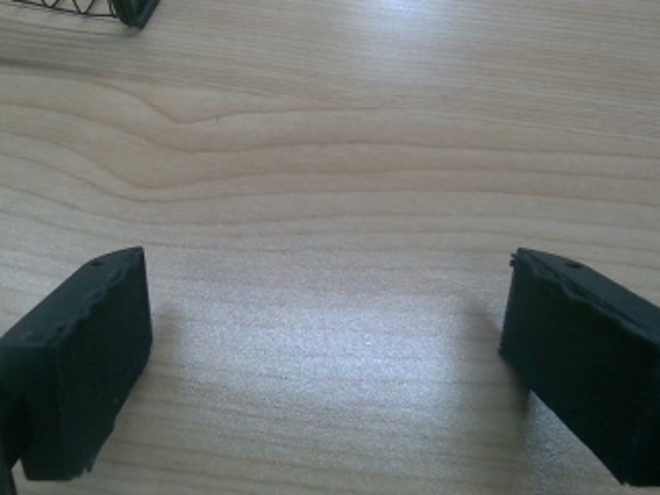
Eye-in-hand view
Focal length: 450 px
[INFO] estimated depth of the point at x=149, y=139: 12.8 cm
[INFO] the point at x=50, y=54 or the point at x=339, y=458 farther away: the point at x=50, y=54
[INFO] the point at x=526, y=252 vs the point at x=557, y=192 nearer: the point at x=526, y=252
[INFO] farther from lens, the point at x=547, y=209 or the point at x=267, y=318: the point at x=547, y=209
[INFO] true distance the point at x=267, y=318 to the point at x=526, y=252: 5.7 cm
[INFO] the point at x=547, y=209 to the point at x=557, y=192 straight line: 0.7 cm
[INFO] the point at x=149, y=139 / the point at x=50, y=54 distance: 5.5 cm
